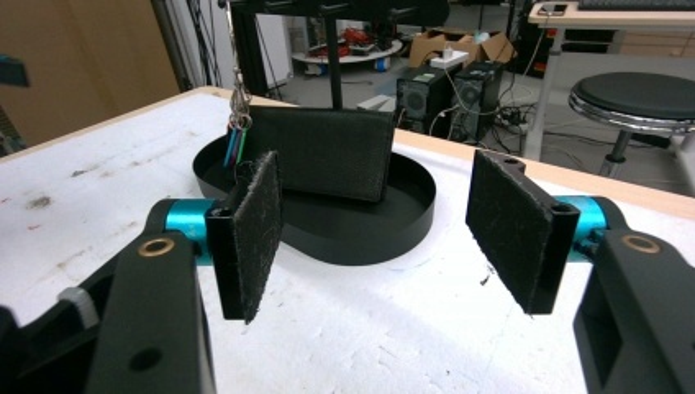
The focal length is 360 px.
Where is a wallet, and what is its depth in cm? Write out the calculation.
Location: (331, 143)
Opposite edges: (311, 193), (323, 108)
Apparent span = sqrt((323 - 311)^2 + (193 - 108)^2) = 86 px
Real span: about 9.2 cm
Depth = focal length * real span / apparent span = 360 * 9.2 / 86 = 38.5 cm
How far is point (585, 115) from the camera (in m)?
0.891
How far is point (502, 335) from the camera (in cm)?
24.2
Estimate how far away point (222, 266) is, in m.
0.080
